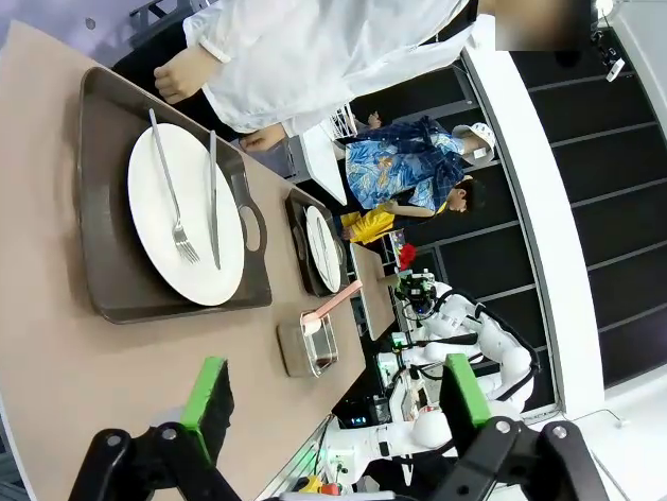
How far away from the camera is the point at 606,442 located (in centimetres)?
273.5

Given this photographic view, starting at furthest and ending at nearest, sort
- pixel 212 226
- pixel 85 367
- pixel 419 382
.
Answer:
pixel 419 382 → pixel 212 226 → pixel 85 367

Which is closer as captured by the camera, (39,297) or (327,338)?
(39,297)

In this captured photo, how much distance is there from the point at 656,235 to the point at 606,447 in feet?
8.26

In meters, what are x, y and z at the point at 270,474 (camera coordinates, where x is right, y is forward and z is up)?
(-0.097, 0.522, -0.346)

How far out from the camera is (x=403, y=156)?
6.632 ft

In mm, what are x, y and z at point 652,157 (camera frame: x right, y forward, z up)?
(3850, 3418, 1141)

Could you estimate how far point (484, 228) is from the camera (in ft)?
14.39

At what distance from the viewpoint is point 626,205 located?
3571mm

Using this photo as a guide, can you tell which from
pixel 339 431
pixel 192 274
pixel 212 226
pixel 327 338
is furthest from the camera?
pixel 339 431

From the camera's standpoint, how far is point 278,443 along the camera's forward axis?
22.68 inches

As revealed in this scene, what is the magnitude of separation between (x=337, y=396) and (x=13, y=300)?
2.628 feet

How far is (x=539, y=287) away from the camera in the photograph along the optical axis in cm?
406.4

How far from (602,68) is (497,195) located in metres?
2.26

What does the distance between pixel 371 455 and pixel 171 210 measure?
971 mm

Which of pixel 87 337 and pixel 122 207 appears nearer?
pixel 87 337

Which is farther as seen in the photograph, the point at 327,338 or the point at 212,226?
the point at 327,338

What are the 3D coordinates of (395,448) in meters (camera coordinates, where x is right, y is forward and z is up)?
(0.187, 1.057, -0.599)

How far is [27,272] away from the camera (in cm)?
25.2

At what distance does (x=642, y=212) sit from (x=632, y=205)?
15.9 centimetres

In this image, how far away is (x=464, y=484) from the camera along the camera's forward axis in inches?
2.99

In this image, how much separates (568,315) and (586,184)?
1.52 meters

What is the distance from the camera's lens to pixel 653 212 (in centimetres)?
343.7
